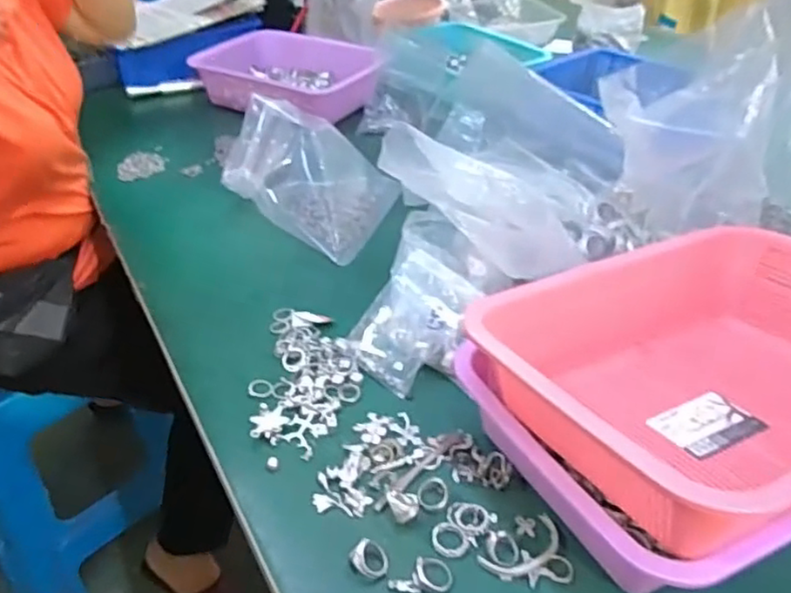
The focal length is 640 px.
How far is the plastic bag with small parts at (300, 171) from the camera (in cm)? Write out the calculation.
Endpoints: (241, 125), (384, 219)
Real size ≈ 21.4 cm
Apparent size = sqrt((384 - 241)^2 + (219 - 125)^2) = 171 px
Depth = focal length * real size / apparent size = 640 * 21.4 / 171 = 80.1 cm
